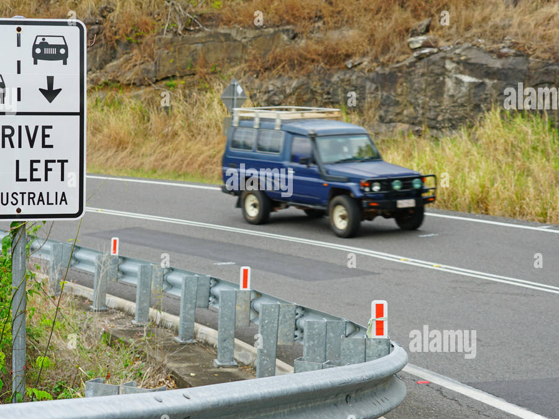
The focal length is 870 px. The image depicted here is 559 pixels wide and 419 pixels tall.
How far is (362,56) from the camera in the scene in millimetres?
26411

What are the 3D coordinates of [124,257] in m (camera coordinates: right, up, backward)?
(-1.58, -0.49, -8.86)

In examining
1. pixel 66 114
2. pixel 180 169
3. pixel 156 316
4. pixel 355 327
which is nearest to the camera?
pixel 66 114

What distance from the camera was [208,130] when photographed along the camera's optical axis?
85.7 feet

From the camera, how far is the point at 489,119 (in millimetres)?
21328

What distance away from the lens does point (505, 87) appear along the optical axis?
23.0 meters

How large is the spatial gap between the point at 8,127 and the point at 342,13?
25326 millimetres

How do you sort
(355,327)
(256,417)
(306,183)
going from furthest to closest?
(306,183), (355,327), (256,417)

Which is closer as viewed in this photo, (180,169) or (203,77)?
(180,169)

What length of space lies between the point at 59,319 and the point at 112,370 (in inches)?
49.4

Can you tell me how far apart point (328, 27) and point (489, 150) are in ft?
32.7

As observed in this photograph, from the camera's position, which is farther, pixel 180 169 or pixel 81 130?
pixel 180 169

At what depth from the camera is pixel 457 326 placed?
907 centimetres

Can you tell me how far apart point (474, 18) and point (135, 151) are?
1074 cm

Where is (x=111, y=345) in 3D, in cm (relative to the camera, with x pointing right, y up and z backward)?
(-141, -114, -729)

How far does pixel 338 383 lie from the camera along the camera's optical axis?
378 centimetres

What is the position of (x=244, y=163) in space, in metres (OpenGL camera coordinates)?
(-0.66, 0.86, -16.19)

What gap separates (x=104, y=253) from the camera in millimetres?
8906

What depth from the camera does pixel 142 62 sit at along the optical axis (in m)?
30.9

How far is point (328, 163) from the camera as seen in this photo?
1495 cm

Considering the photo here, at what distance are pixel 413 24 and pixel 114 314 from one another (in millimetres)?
19314

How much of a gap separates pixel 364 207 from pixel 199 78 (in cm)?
1626
